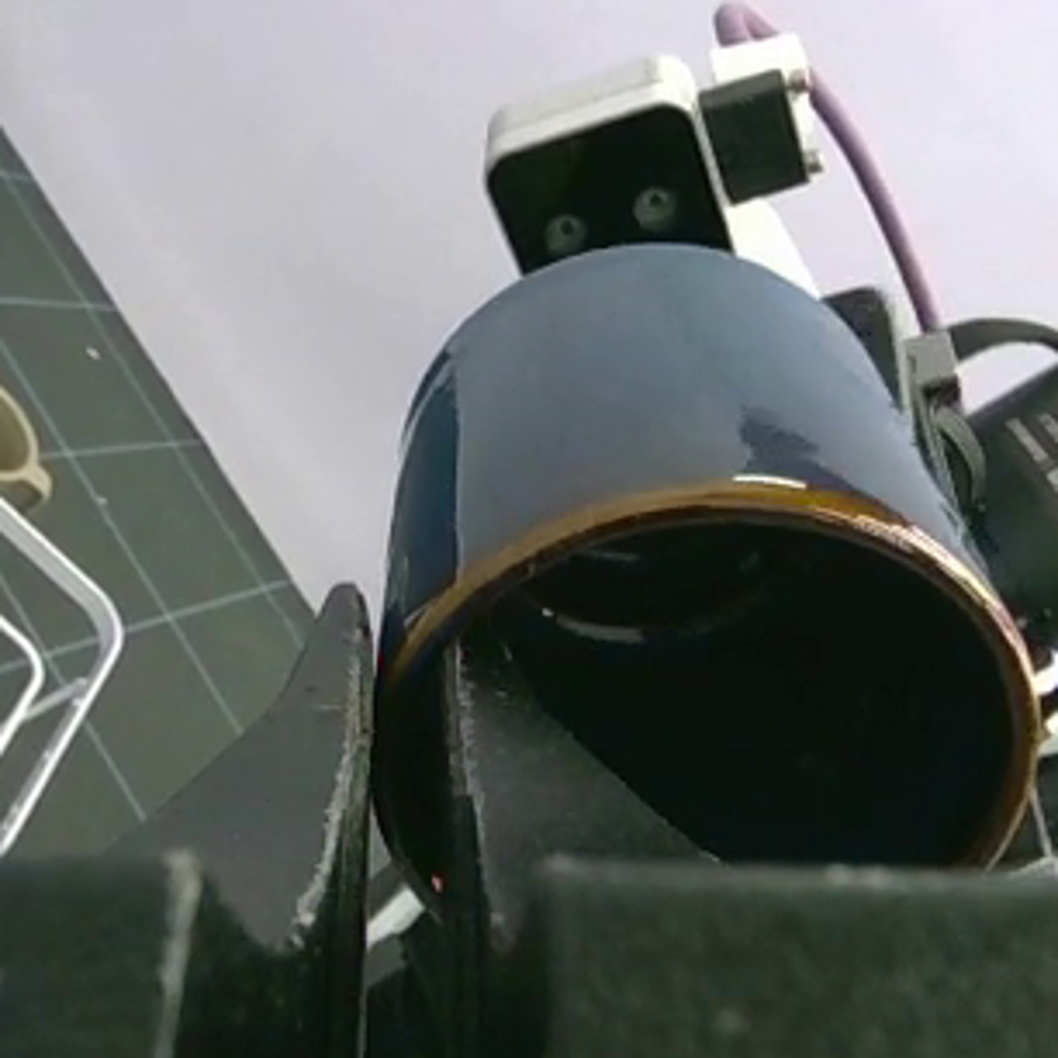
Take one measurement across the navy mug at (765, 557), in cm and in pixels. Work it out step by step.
True size ≈ 5.5 cm
Edges: (389, 567), (970, 552)
Apparent size = √((970 − 389)² + (567 − 552)²) = 581 px
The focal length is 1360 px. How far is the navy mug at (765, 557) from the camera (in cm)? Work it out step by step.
Depth = focal length × true size / apparent size = 1360 × 5.5 / 581 = 12.9 cm
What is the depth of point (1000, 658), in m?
0.126
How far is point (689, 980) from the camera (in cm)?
3.3
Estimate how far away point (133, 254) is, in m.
0.968
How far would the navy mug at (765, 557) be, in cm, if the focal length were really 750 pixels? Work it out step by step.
Depth = focal length × true size / apparent size = 750 × 5.5 / 581 = 7.1 cm
